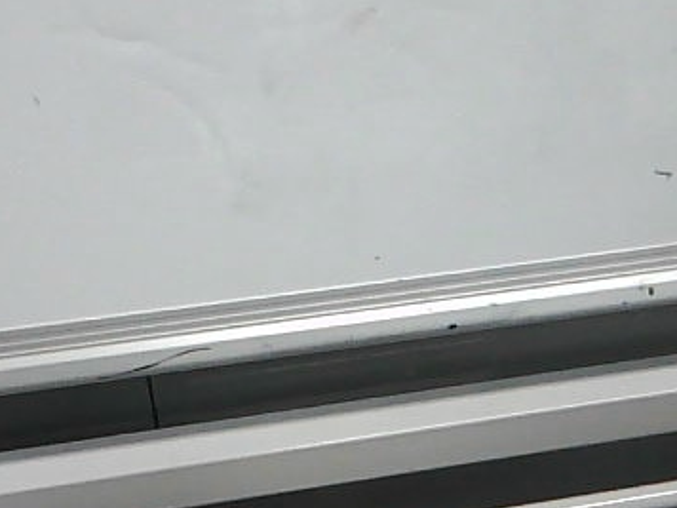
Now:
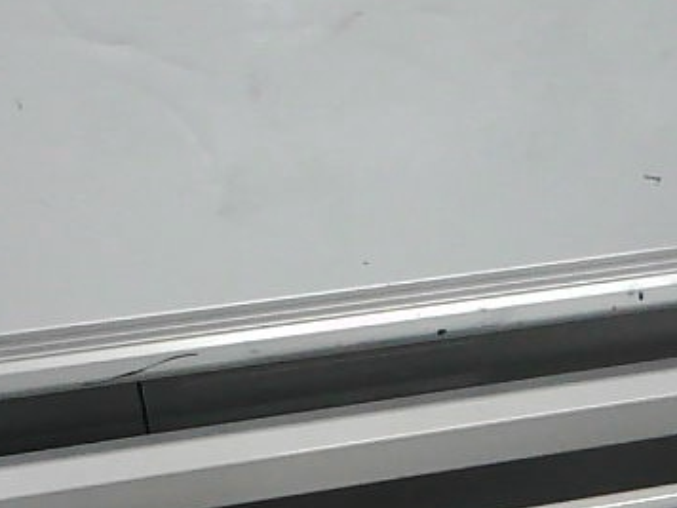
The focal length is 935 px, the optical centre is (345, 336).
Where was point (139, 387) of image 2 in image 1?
[150, 381]
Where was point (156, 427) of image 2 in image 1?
[166, 421]
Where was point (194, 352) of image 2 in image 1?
[207, 347]
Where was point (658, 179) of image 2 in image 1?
[669, 175]
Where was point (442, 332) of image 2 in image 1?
[453, 326]
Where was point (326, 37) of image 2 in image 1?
[339, 33]
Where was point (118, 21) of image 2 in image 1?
[134, 18]
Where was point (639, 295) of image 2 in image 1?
[650, 290]
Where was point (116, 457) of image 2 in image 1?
[129, 451]
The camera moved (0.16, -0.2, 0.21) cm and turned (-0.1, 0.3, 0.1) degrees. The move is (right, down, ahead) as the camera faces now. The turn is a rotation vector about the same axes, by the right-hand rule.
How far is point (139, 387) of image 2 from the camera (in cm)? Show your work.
Match in image 1: (150, 381)
Lens distortion: small
Without the rotation = (150, 381) rotated by (0.1, -0.3, -0.1) degrees = (145, 380)
Disparity in y = 380 − 387 = -7 px, too small to triangulate
Depth by eye ≈ 28.3 cm
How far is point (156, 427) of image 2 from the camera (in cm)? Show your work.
Match in image 1: (166, 421)
Lens distortion: small
Without the rotation = (166, 421) rotated by (0.1, -0.3, -0.1) degrees = (161, 420)
Disparity in y = 420 − 427 = -7 px, too small to triangulate
Depth by eye ≈ 30.1 cm
